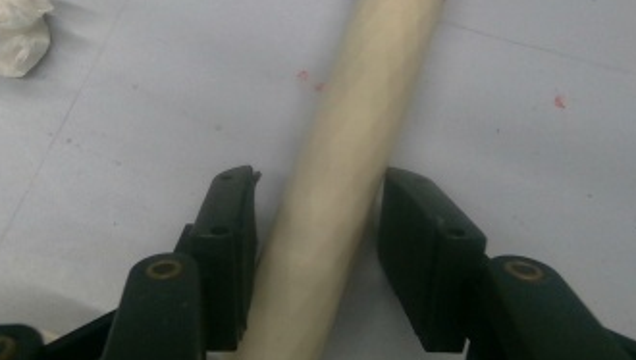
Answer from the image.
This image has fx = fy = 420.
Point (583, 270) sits 112mm from the camera.
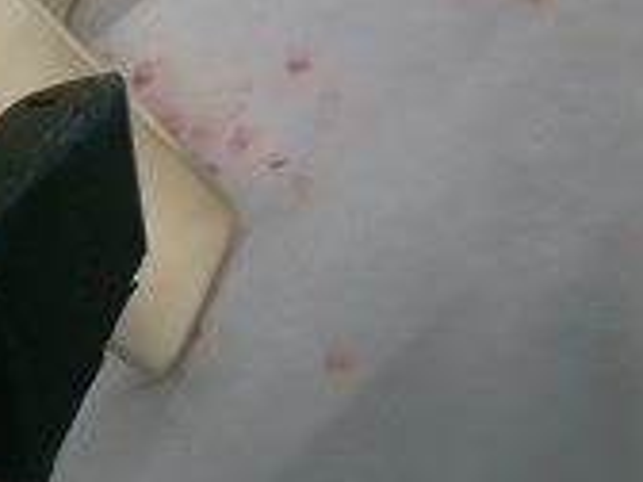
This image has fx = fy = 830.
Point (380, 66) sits 148mm from the camera.
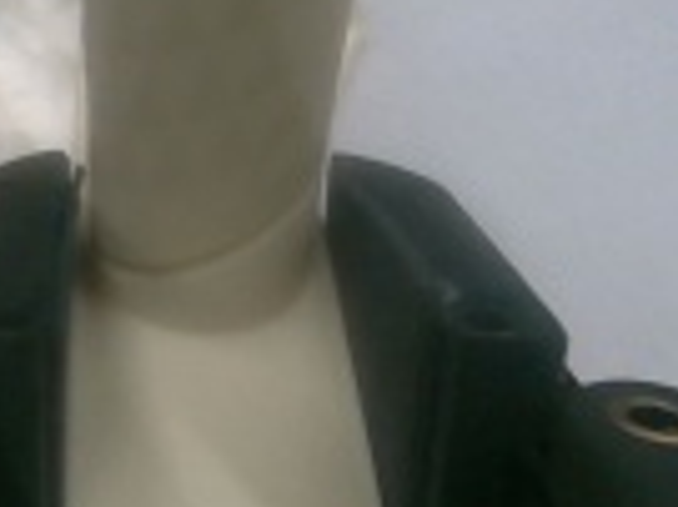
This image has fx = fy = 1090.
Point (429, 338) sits 83mm from the camera.
